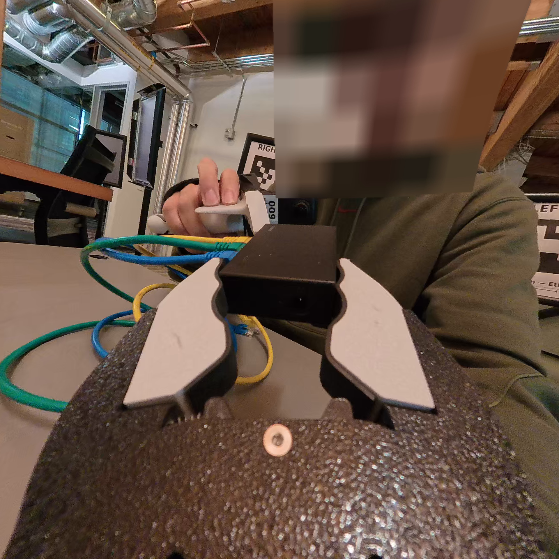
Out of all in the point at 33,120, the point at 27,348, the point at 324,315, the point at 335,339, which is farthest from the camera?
the point at 33,120

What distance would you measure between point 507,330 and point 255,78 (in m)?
3.957

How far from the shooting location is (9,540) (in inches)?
3.92

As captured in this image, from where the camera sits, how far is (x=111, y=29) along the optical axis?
8.051 feet

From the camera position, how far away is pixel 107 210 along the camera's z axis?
3531mm

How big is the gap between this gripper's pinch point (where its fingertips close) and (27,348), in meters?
0.235

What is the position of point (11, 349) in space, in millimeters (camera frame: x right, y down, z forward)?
(-230, 60, 201)

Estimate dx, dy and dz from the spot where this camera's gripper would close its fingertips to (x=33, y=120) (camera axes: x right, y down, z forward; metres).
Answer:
(-4.488, -2.900, 4.139)

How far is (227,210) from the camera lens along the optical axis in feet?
0.640

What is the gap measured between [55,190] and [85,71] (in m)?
4.838

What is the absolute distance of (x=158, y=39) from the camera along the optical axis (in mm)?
3204

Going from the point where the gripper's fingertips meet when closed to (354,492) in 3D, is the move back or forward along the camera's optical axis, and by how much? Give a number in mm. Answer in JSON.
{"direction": "back", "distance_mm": 101}

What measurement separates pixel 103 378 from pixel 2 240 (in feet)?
4.787

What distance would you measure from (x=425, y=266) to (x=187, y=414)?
375 mm

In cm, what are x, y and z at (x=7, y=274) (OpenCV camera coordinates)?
(-38.7, -0.7, 33.3)

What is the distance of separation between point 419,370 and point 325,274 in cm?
5.2

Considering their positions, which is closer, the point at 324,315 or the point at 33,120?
the point at 324,315

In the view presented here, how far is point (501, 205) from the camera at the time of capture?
32.6 centimetres

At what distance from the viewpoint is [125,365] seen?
68 millimetres

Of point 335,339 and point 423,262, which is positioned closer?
point 335,339

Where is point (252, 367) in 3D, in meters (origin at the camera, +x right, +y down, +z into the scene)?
(-0.032, 0.104, 0.279)

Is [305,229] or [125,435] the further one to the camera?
[305,229]

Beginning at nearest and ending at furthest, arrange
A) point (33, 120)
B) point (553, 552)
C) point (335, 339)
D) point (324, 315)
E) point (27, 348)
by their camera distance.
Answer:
point (335, 339) < point (324, 315) < point (553, 552) < point (27, 348) < point (33, 120)

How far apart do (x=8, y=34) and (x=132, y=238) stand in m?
5.468

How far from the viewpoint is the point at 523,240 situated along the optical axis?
12.13 inches

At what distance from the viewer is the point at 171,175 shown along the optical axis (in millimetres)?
3595

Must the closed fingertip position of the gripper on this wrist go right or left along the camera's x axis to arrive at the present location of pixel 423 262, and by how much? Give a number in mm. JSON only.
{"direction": "right", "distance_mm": 214}
